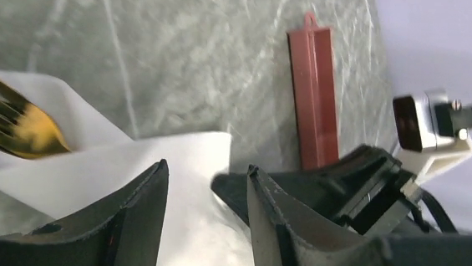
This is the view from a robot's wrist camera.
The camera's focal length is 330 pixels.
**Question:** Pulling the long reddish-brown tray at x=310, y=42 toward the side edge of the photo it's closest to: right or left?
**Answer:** right

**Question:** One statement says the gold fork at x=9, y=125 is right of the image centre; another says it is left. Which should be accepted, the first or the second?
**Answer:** the second

